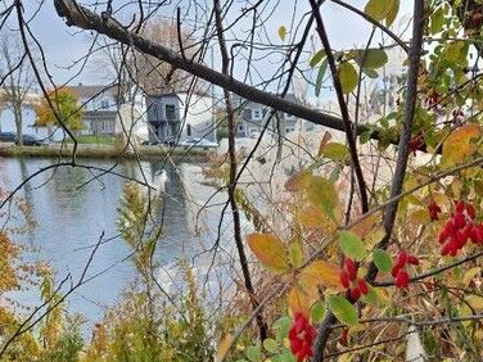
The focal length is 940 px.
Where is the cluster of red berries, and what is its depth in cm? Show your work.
Location: (461, 230)
Endpoints: (442, 254), (474, 208)
Apparent size = √((474 − 442)² + (254 − 208)²) = 56 px
Physical size ≈ 4.3 cm
Depth = focal length × physical size ÷ apparent size = 940 × 4.3 ÷ 56 = 72.2 cm
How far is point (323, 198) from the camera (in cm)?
59.6
